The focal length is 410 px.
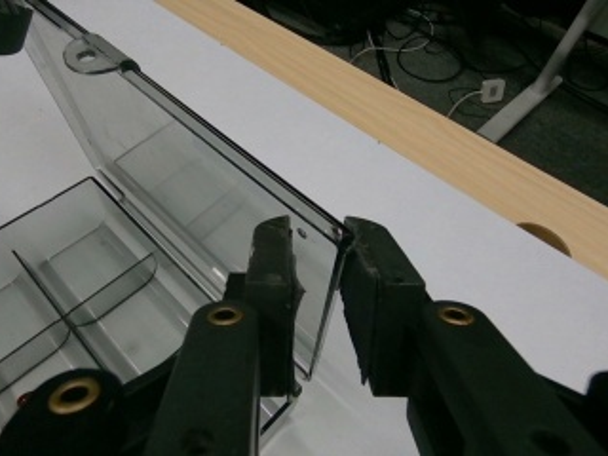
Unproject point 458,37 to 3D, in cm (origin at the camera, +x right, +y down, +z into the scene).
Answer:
(62.6, -77.7, 170.2)

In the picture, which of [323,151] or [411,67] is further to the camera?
[411,67]

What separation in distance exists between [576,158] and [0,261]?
157.1 centimetres

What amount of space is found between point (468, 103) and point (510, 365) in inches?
61.73

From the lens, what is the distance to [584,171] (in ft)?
4.40

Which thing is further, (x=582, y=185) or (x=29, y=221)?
(x=582, y=185)

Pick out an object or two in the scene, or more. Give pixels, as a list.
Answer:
- lid (194,181)

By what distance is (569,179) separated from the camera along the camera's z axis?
4.322ft

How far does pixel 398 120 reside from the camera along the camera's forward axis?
0.41 m

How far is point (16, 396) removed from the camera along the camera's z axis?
215 millimetres

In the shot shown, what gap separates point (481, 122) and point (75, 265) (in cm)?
142.0

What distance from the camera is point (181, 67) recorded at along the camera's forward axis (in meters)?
0.40

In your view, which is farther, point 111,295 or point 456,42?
point 456,42

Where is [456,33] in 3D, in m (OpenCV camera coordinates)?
(0.625, -0.801, 1.720)

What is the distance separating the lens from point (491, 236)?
12.05 inches

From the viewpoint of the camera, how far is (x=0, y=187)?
29.4 cm

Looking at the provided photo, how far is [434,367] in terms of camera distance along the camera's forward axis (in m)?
0.07

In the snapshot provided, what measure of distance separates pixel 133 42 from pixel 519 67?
161.2 cm
